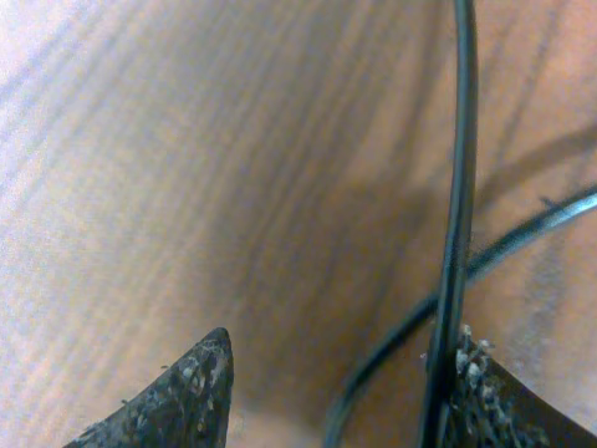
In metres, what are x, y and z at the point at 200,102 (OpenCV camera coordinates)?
(-0.035, -0.044, 0.149)

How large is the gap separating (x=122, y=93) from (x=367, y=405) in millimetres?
148

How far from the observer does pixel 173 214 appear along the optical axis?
147 millimetres

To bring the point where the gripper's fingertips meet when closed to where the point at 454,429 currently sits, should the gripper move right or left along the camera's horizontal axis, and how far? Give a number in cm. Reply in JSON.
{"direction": "right", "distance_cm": 2.8}

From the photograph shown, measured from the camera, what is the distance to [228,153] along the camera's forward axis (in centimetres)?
14.1

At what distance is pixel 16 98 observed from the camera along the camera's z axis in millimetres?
195

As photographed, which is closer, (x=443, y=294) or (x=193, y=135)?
(x=443, y=294)

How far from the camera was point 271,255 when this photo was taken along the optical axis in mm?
127

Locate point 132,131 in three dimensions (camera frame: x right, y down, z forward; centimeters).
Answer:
(-6.5, -3.6, 16.2)

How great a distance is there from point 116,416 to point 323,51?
0.378 ft

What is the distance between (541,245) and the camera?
9.6 centimetres

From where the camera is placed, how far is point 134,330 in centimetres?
14.6

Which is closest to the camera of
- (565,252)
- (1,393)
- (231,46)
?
(565,252)

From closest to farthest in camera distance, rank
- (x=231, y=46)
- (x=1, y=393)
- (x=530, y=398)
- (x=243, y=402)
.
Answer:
(x=530, y=398) < (x=243, y=402) < (x=231, y=46) < (x=1, y=393)

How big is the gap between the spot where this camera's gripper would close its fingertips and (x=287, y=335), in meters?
0.027

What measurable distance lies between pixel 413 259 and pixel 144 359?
0.098 meters

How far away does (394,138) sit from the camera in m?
0.116

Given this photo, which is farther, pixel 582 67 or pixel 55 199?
pixel 55 199

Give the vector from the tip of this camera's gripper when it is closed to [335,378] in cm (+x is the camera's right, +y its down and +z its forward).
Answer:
(0.5, 0.9, 1.9)

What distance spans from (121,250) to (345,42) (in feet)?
0.357

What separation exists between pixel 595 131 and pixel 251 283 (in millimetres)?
103

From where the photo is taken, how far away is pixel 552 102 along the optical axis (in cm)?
10.0

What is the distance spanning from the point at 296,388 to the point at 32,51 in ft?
0.642

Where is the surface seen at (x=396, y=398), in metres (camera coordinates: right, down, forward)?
(0.026, 0.046, 0.106)

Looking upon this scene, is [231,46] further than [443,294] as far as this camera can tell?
Yes

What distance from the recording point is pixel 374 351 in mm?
110

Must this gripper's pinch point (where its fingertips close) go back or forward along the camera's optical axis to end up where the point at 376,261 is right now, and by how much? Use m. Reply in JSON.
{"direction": "forward", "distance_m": 0.018}
